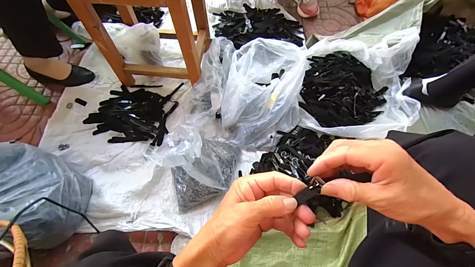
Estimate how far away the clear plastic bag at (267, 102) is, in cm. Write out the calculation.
Edges: (262, 38), (262, 149)
Actual size ≈ 37.5 cm
Size in the image = 149 − 38 = 111 px
Focal length ≈ 240 px
Distance from the camera = focal length × actual size ÷ size in the image = 240 × 37.5 ÷ 111 = 81.1 cm
